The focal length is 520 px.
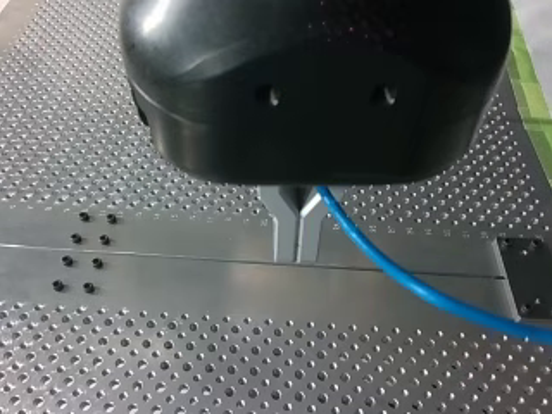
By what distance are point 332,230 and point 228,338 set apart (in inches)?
6.75

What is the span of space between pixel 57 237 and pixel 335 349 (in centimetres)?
31.1

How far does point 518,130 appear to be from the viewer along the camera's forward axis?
704 millimetres

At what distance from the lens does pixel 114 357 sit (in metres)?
0.462

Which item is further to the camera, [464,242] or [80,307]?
[464,242]

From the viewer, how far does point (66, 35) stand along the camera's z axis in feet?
2.672

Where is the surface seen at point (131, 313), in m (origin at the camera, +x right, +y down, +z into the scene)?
(-0.137, 0.101, 0.493)

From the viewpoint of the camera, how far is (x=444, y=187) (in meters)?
0.627

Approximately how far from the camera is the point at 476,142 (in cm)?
68.5

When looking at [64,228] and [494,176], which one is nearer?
[64,228]

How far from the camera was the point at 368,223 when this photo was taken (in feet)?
1.916

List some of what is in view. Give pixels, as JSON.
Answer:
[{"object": "cable", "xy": [420, 288]}]

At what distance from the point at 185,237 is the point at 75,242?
0.115m

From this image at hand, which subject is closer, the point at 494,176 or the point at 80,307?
the point at 80,307

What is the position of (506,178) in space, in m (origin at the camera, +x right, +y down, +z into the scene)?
(0.275, -0.034, 0.641)

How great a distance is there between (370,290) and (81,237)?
30.6 centimetres

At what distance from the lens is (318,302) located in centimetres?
51.1

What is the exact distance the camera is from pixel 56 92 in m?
0.718
